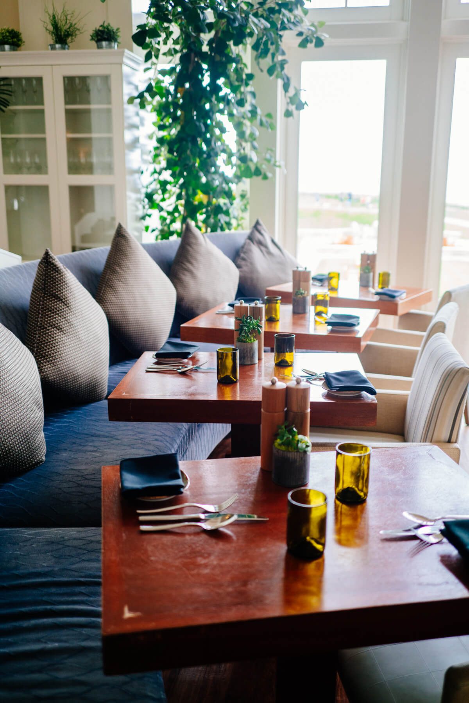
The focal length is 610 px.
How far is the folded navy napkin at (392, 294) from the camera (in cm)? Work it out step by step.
Edges: (374, 292), (406, 295)
True span ≈ 15.6 cm
Span in the image = √((406 - 374)² + (295 - 292)²) = 32 px
Distance from the camera = focal length · true span / span in the image = 610 · 15.6 / 32 = 297.4 cm
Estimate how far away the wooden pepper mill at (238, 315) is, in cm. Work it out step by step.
Edges: (235, 303), (235, 345)
True span ≈ 14.0 cm
Span in the image = 345 - 303 = 42 px
Distance from the camera = focal length · true span / span in the image = 610 · 14.0 / 42 = 203.3 cm
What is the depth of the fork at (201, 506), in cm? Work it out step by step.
Edges: (137, 513), (237, 497)
True span ≈ 16.9 cm
Span in the image = √((237 - 137)² + (513 - 497)²) = 101 px
Distance from the camera = focal length · true span / span in the image = 610 · 16.9 / 101 = 102.1 cm
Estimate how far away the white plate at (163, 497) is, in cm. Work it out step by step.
Edges: (142, 501), (186, 473)
True span ≈ 9.0 cm
Span in the image = √((186 - 142)² + (501 - 473)²) = 52 px
Distance from the camera = focal length · true span / span in the image = 610 · 9.0 / 52 = 105.6 cm
